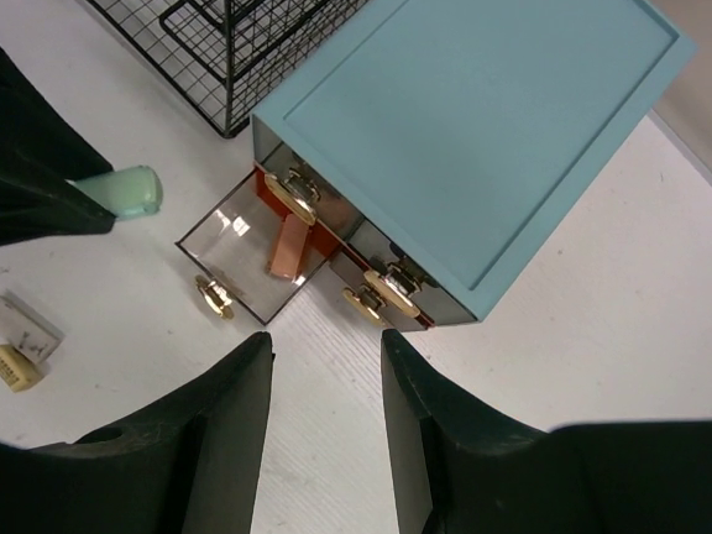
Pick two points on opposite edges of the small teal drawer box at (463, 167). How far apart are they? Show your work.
Physical size ~ 16.0 cm
Edges: (317, 52), (549, 235)
Size in the image = sqrt((549 - 317)**2 + (235 - 52)**2) = 295 px
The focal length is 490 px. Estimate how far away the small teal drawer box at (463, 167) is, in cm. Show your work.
Depth = focal length * physical size / size in the image = 490 * 16.0 / 295 = 26.6 cm
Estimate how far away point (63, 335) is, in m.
0.357
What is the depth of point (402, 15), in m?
0.274
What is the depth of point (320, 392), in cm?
38.2
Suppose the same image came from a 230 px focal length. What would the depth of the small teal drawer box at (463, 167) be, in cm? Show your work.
Depth = focal length * physical size / size in the image = 230 * 16.0 / 295 = 12.5 cm
